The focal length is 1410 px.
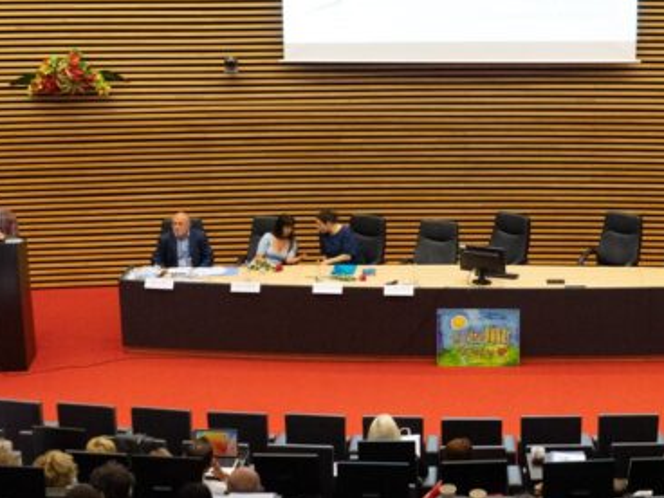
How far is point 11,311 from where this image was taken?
37.5 ft

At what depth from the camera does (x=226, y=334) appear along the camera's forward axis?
1179cm

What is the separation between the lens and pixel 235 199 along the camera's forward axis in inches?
547

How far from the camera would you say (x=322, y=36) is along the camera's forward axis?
13225 millimetres

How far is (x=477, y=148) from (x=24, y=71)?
4.36 m

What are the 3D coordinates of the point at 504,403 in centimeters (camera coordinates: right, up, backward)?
(130, -116, -1057)

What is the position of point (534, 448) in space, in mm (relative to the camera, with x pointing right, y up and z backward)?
(1218, -1196, -8375)

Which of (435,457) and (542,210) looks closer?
(435,457)

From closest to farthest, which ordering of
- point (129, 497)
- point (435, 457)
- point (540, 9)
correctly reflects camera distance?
1. point (129, 497)
2. point (435, 457)
3. point (540, 9)

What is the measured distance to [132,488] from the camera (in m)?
6.79

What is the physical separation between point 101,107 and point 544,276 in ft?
15.6

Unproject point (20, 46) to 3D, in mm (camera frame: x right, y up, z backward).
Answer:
(-2913, 1919, -13631)

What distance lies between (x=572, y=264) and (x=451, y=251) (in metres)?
1.54

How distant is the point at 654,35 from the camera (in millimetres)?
13192

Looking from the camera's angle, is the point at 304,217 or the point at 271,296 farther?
the point at 304,217

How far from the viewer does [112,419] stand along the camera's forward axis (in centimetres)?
894

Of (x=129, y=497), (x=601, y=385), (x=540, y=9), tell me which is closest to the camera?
(x=129, y=497)

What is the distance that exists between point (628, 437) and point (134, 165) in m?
6.76

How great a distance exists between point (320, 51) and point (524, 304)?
345cm

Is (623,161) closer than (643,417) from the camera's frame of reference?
No

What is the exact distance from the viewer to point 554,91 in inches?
527

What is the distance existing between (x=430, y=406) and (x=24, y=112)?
548 cm

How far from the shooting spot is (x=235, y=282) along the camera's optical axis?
11617 mm
